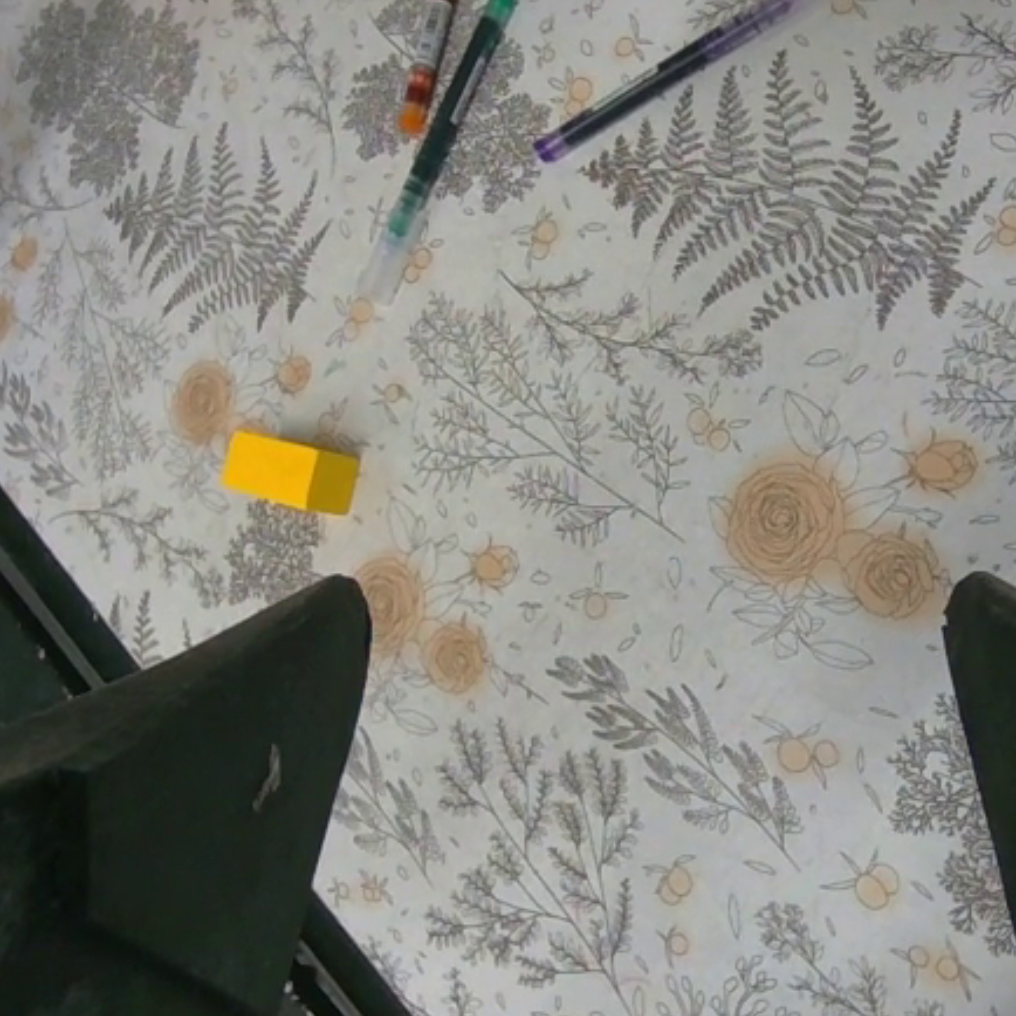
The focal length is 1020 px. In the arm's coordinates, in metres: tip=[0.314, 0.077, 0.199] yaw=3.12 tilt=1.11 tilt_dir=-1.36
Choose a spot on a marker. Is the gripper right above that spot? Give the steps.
Marker: pixel (427, 52)
Spot straight below the gripper: (914, 630)
Error right in the image ≈ -0.194 m
Error up in the image ≈ 0.250 m
Image right, in the arm's axes = (cos(yaw), sin(yaw)) = (cos(3.12), sin(3.12)) = (-1.000, 0.022)
Image up, in the arm's axes = (-sin(yaw), cos(yaw)) = (-0.022, -1.000)
Move = error right × image right + error up × image up = -0.194 × (-1.000, 0.022) + 0.250 × (-0.022, -1.000) = (0.189, -0.254) m
Goal = tip + move = (0.314, 0.077) + (0.189, -0.254) = (0.503, -0.177) m
Length of the move = √(0.189² + (-0.254)²) = 0.317 m
Lined up (within 0.02 m)? 0.317 ≥ 0.02, so no
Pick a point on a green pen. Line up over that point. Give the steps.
Green pen: pixel (399, 239)
Spot straight below the gripper: (914, 630)
Error right in the image ≈ -0.208 m
Error up in the image ≈ 0.167 m
Image right, in the arm's axes = (cos(yaw), sin(yaw)) = (cos(3.12), sin(3.12)) = (-1.000, 0.022)
Image up, in the arm's axes = (-sin(yaw), cos(yaw)) = (-0.022, -1.000)
Move = error right × image right + error up × image up = -0.208 × (-1.000, 0.022) + 0.167 × (-0.022, -1.000) = (0.204, -0.172) m
Goal = tip + move = (0.314, 0.077) + (0.204, -0.172) = (0.518, -0.095) m
Length of the move = √(0.204² + (-0.172)²) = 0.267 m
Lined up already (within 0.02 m)? 0.267 ≥ 0.02, so no
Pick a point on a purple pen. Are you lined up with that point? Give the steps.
Purple pen: pixel (764, 15)
Spot straight below the gripper: (914, 630)
Error right in the image ≈ -0.042 m
Error up in the image ≈ 0.225 m
Image right, in the arm's axes = (cos(yaw), sin(yaw)) = (cos(3.12), sin(3.12)) = (-1.000, 0.022)
Image up, in the arm's axes = (-sin(yaw), cos(yaw)) = (-0.022, -1.000)
Move = error right × image right + error up × image up = -0.042 × (-1.000, 0.022) + 0.225 × (-0.022, -1.000) = (0.037, -0.226) m
Goal = tip + move = (0.314, 0.077) + (0.037, -0.226) = (0.351, -0.149) m
Length of the move = √(0.037² + (-0.226)²) = 0.229 m
Lined up (within 0.02 m)? 0.229 ≥ 0.02, so no
